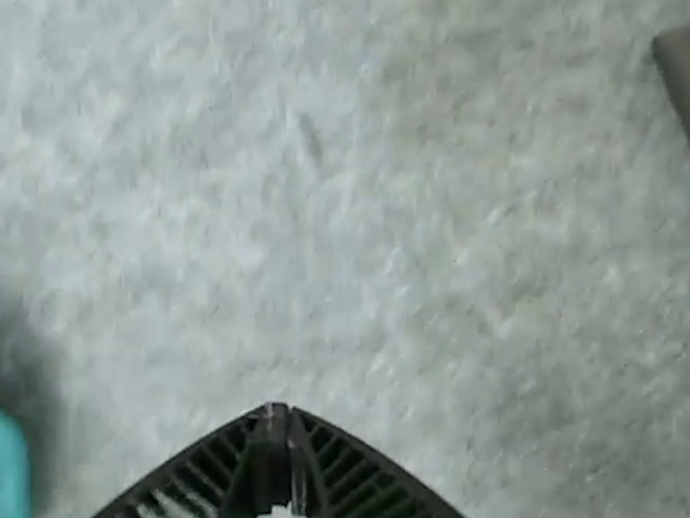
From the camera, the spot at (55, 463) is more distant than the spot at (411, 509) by 0.125 m.
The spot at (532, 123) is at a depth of 0.195 m.
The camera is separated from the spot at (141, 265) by 0.204 m.
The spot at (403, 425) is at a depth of 0.216 m.
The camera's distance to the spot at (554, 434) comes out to 0.217 m.
